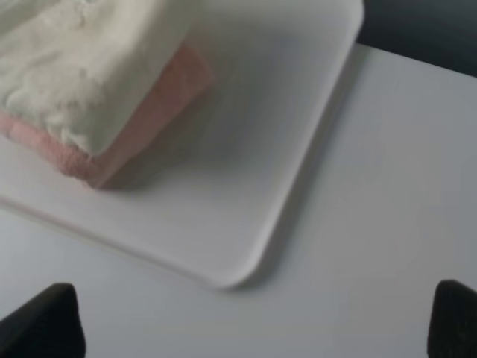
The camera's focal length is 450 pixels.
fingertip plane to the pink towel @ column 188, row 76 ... 218 millimeters.
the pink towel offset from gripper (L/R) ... 38 millimeters to the left.
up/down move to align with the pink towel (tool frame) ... 23 millimeters up.
